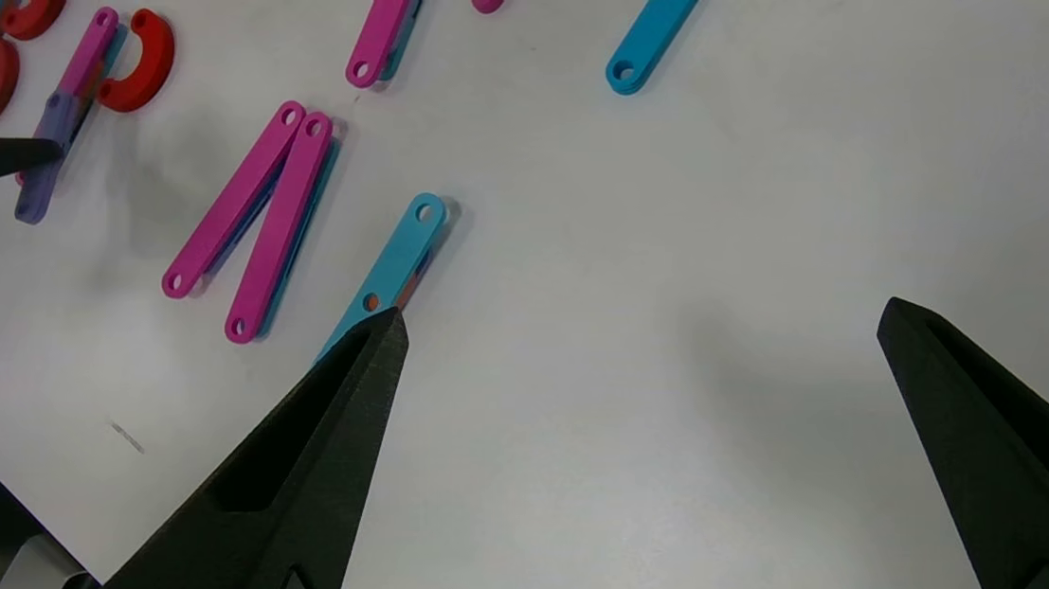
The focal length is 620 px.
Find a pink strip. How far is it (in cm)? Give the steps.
Pixel: (231, 206)
Opposite edges: (169, 296), (301, 105)
Apparent span = sqrt((301 - 169)**2 + (296 - 105)**2) = 232 px
Actual span ~ 13.1 cm
Depth = focal length * actual span / apparent span = 620 * 13.1 / 232 = 35.0 cm
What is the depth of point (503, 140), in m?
0.301
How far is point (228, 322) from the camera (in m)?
0.322
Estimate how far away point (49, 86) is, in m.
0.424
